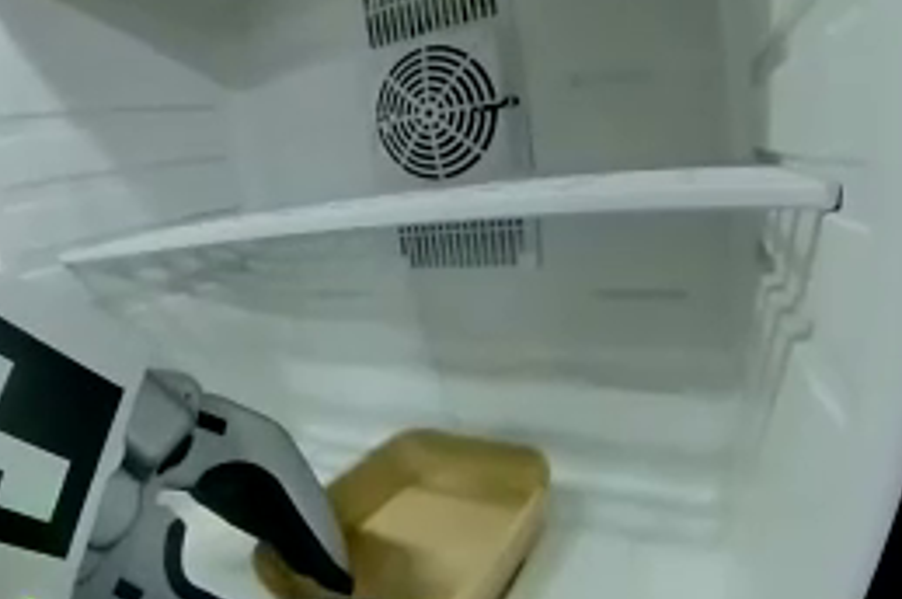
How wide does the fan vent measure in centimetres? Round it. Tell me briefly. From the image, the width of the fan vent is estimated at 8 centimeters.
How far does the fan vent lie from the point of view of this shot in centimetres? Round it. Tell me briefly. Along the camera's viewing axis, the fan vent is 30 centimeters out.
